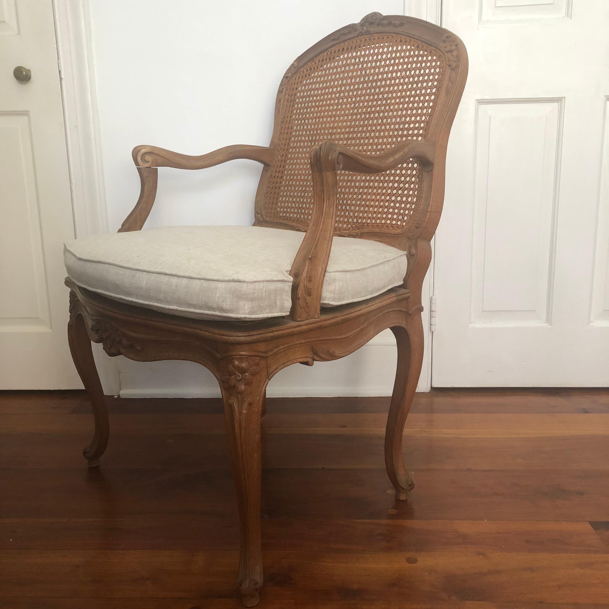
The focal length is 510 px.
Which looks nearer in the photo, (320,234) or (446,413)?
(320,234)

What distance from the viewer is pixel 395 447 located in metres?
1.08

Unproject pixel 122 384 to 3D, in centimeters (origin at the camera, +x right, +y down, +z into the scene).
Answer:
(-59, 26, 165)

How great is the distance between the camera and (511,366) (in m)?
1.63

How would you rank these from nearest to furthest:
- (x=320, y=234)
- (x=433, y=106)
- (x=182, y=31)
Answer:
1. (x=320, y=234)
2. (x=433, y=106)
3. (x=182, y=31)

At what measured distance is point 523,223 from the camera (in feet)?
5.11

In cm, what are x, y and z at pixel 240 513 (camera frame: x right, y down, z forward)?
(-10, 33, 80)

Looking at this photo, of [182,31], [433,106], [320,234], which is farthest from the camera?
[182,31]

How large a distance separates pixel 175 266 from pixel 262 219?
0.64 meters

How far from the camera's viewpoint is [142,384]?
1643 millimetres

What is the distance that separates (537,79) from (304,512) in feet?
4.41

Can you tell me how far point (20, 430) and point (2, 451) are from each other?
4.6 inches

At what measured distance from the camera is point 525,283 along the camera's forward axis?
5.23 ft

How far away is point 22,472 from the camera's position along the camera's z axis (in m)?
1.21

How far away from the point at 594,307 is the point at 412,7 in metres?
1.05

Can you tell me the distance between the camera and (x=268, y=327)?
2.45 ft

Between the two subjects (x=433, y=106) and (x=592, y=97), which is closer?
(x=433, y=106)

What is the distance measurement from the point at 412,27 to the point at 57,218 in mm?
1151

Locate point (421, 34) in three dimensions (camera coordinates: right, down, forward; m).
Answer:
(0.26, -0.59, 1.11)

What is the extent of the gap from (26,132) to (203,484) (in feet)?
3.84

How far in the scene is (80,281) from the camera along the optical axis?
0.95 meters

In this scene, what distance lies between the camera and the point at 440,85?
1.05 m

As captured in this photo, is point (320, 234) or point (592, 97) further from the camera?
point (592, 97)
